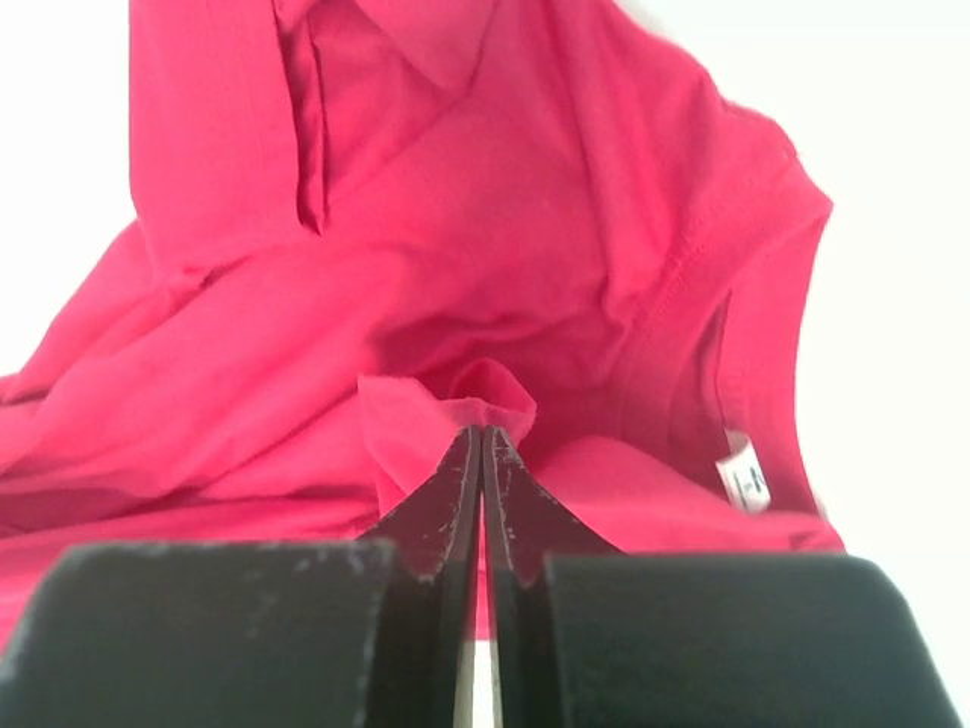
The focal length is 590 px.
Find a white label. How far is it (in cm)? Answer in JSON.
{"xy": [741, 480], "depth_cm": 21.8}
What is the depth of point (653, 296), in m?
0.209
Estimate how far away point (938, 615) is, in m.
0.253
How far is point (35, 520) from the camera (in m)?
0.340
